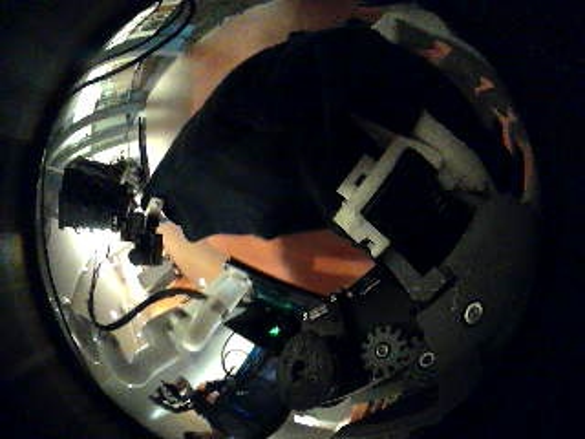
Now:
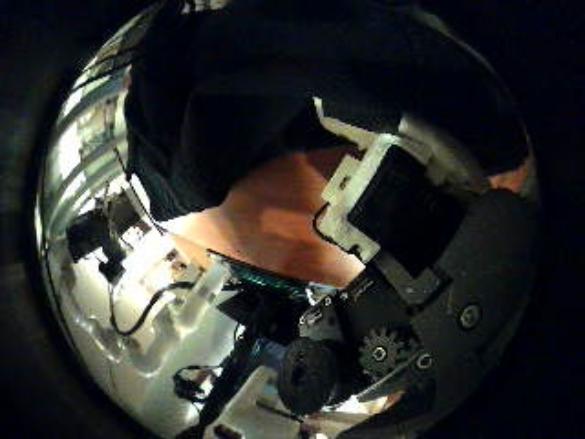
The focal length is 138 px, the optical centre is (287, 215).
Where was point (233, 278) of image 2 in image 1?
[245, 297]
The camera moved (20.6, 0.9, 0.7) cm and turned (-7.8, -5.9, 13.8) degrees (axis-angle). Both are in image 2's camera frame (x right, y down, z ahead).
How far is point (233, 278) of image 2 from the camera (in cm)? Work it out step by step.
In image 1: (245, 297)
Lens distortion: too large to triangulate
Depth: about 56.9 cm
